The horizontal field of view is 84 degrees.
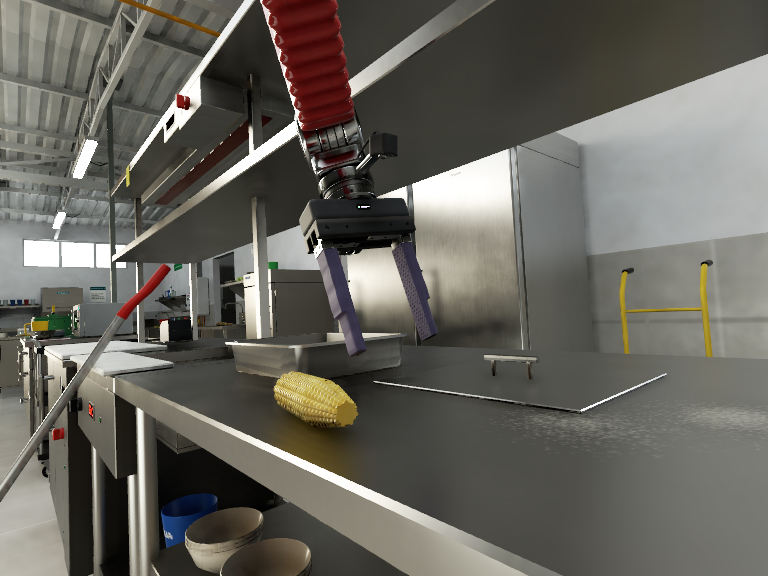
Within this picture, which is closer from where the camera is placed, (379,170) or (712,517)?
(712,517)

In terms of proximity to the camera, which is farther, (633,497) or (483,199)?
(483,199)

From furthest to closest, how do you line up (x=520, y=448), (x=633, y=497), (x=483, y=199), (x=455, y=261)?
(x=455, y=261)
(x=483, y=199)
(x=520, y=448)
(x=633, y=497)

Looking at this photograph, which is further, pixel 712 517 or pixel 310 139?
pixel 310 139

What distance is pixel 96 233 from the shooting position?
9770mm

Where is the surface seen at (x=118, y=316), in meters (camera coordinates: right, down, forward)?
(-0.675, 0.072, 1.089)

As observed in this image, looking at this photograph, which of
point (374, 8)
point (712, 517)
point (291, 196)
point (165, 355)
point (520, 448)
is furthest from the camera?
point (165, 355)

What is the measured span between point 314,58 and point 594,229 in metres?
2.67

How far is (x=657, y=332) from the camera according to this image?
243.1 centimetres

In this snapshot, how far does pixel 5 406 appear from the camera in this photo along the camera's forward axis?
5663 millimetres

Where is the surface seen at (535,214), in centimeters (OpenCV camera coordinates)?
(82.1, -39.9, 232.2)

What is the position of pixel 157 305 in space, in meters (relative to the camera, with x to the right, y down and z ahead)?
(-5.545, 0.428, 10.484)

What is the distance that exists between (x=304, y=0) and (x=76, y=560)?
1.88 metres

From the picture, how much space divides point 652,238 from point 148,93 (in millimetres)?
5561

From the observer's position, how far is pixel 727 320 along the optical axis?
7.193 feet

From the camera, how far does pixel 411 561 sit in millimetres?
240

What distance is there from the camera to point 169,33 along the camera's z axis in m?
4.10

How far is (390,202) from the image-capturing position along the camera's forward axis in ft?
1.72

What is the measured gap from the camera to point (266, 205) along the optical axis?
4.081 ft

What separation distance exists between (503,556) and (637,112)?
294.4 cm

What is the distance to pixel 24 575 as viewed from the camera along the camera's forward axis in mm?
1746

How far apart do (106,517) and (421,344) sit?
5.930 ft

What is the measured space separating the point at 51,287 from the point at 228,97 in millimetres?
10307
